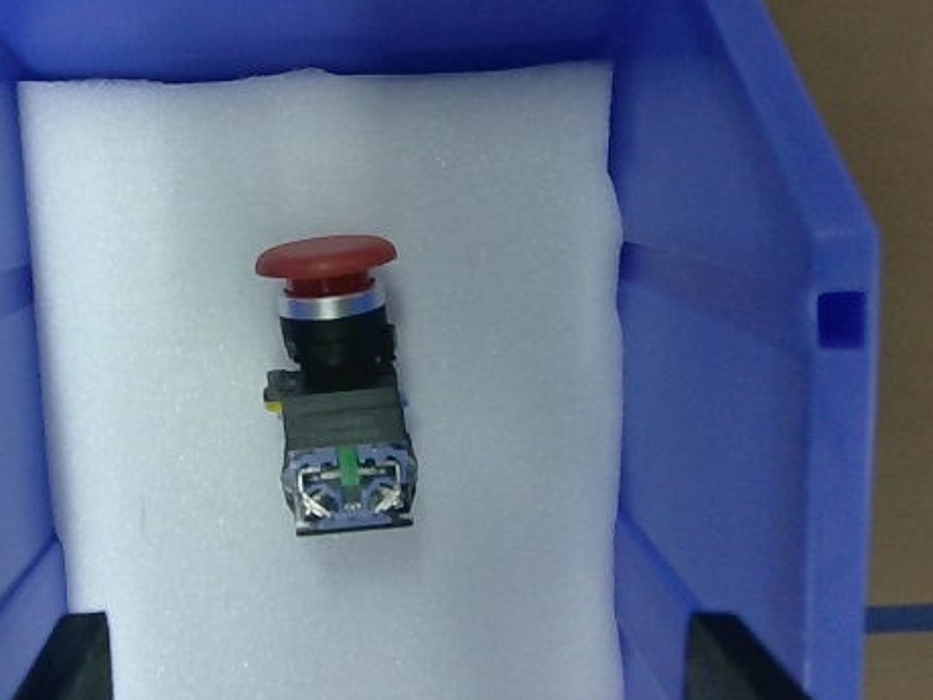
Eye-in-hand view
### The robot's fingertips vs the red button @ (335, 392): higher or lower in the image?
Lower

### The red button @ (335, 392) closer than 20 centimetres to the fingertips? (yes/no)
Yes

